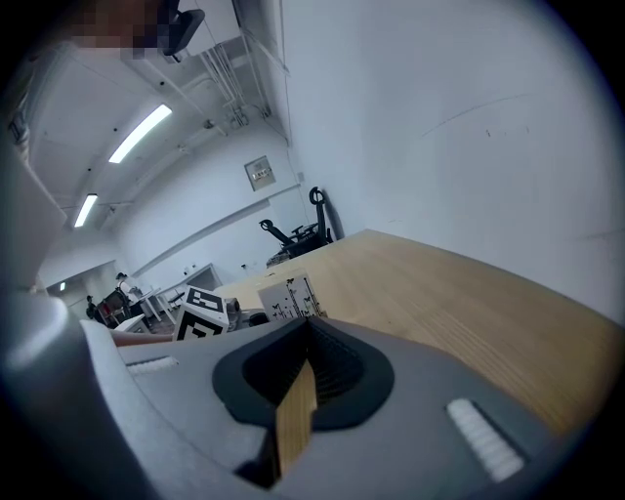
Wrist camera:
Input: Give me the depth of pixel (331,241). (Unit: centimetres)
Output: 153.1 cm
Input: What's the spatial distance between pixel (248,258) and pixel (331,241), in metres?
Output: 1.998 m
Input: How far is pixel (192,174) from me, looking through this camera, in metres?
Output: 2.266 m
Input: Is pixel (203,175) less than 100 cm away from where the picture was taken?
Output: No
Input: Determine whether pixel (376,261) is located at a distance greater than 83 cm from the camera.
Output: No
